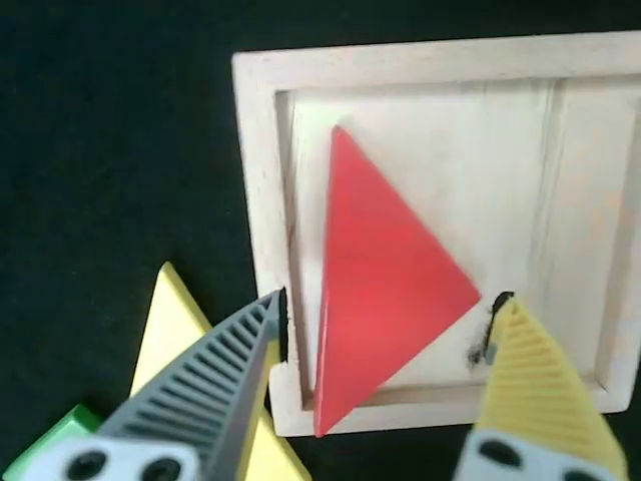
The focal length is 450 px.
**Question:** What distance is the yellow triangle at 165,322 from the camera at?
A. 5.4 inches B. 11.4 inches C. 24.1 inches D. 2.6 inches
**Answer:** A.

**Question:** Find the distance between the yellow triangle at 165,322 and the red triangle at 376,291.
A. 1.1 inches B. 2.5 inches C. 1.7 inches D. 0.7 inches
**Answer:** B.

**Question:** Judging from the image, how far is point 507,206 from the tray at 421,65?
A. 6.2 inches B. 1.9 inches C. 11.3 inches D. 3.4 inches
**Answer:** B.

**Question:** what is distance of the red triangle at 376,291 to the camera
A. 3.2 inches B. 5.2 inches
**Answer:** B.

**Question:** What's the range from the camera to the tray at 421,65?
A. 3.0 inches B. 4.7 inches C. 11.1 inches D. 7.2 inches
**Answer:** B.

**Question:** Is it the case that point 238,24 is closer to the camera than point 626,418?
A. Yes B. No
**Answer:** A.

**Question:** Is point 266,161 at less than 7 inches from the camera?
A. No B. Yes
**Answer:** B.

